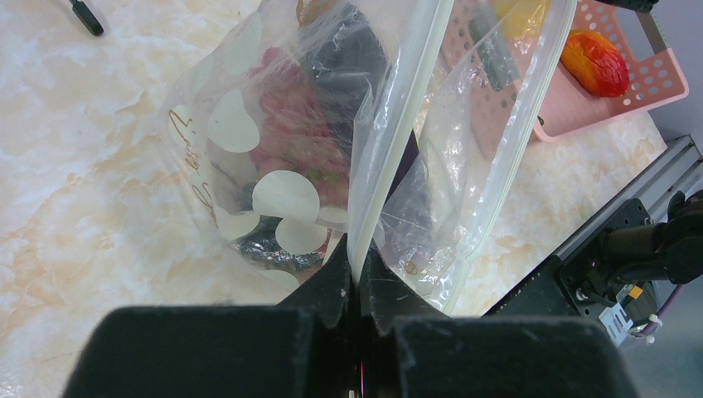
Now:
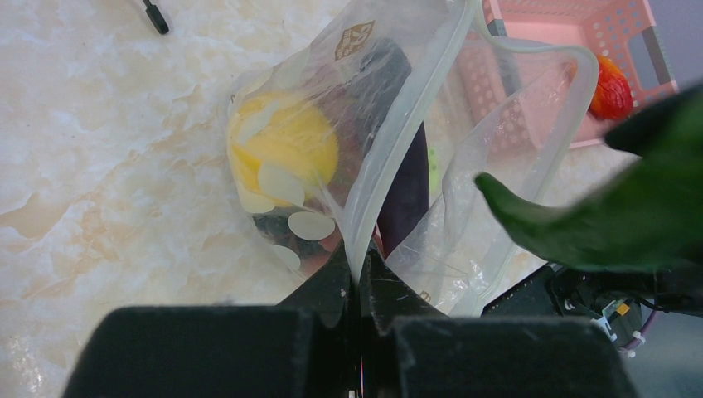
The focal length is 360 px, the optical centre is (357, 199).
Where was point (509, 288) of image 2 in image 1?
[516, 283]
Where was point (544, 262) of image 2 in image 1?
[550, 251]
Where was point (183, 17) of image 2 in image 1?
[121, 15]
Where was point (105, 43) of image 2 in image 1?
[26, 51]
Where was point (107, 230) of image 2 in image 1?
[46, 270]
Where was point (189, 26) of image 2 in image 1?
[129, 25]
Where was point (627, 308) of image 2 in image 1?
[641, 291]
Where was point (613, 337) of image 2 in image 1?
[629, 323]
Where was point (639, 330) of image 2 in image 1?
[656, 312]
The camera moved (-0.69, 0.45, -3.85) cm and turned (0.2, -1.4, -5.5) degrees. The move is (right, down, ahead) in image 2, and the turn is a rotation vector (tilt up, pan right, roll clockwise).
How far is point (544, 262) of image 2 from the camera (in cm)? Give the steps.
Same point in image 1: (550, 251)
Lens distortion: small
With the camera's turn undone = (550, 251) rotated by (-0.2, 1.4, 5.5) degrees = (556, 272)
Shift in x = 556 - 544 = 12 px
Pixels from centre = 556 - 357 = 199 px
Depth = (focal length * move right - pixels from centre * move ahead) / shift = (360 * (-0.69) - 199 * (-3.85)) / 12 = (-248.4 - (-766.15)) / 12 = 517.75 / 12 = 43.1 cm
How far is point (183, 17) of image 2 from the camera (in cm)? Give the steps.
Same point in image 1: (121, 15)
Lens distortion: small
With the camera's turn undone = (121, 15) rotated by (-0.2, 1.4, 5.5) degrees = (152, -2)
Shift in x = 152 - 183 = -31 px
Pixels from centre = 152 - 357 = -205 px
Depth = (focal length * move right - pixels from centre * move ahead) / shift = (360 * (-0.69) - (-205) * (-3.85)) / (-31) = (-248.4 - 789.25) / (-31) = -1037.65 / (-31) = 33.5 cm
